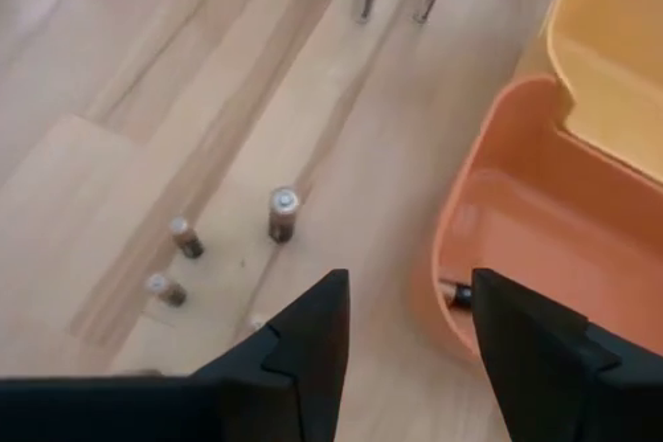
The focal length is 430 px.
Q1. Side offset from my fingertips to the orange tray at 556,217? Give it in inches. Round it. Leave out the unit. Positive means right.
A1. +4

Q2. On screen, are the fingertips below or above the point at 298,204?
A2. Below

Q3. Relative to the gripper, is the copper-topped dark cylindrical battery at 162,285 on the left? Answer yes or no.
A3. Yes

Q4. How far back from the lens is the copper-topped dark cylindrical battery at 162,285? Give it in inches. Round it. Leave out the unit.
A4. 7

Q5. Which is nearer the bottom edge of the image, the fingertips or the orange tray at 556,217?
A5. The fingertips

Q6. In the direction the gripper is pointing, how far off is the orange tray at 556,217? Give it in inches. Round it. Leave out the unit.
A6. 6

